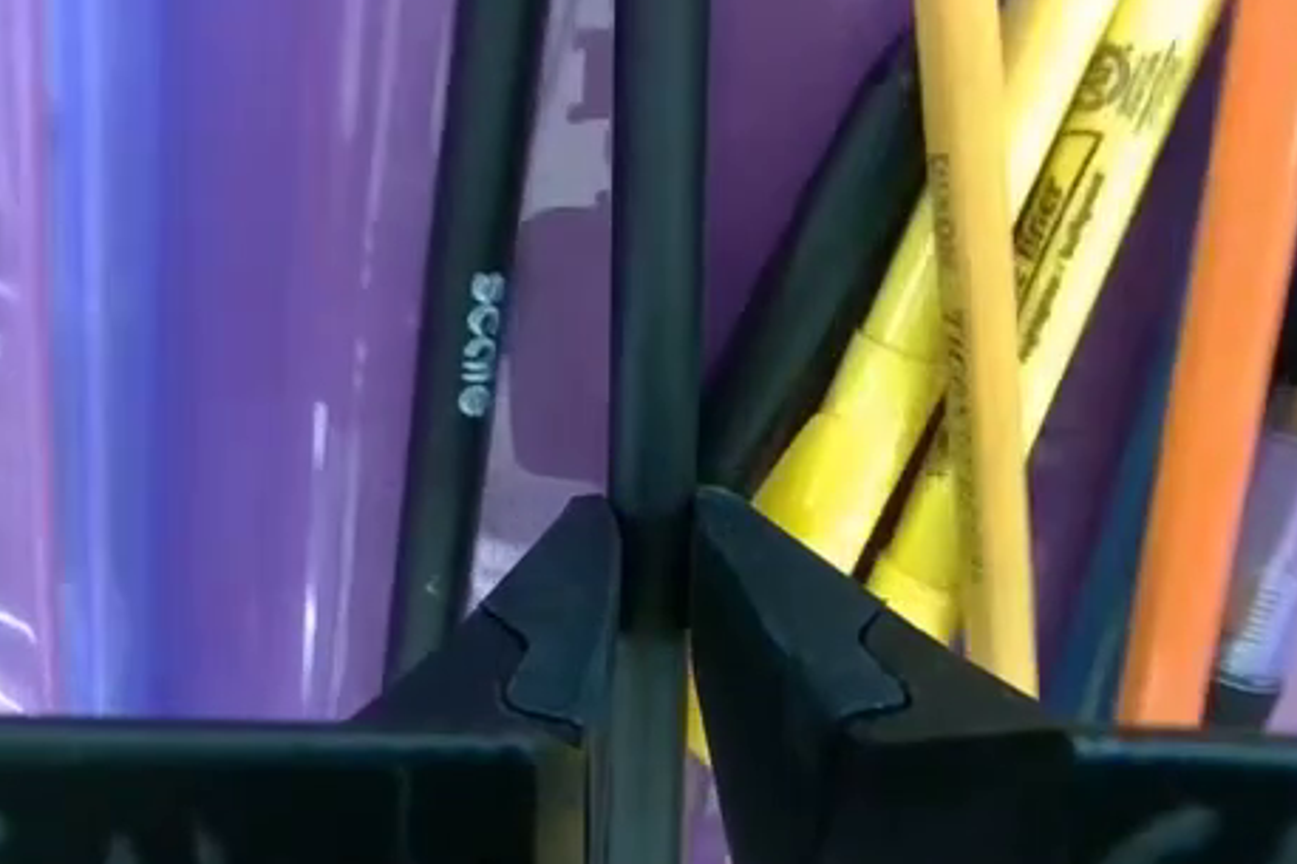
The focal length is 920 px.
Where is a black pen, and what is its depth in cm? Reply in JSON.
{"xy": [446, 553], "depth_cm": 12.5}
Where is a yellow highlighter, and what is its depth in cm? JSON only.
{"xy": [1136, 75], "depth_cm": 9.3}
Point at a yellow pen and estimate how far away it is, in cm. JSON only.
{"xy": [950, 55], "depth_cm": 9.0}
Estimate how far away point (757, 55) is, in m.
0.10
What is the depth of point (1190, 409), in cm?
9.4
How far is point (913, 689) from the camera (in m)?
0.06
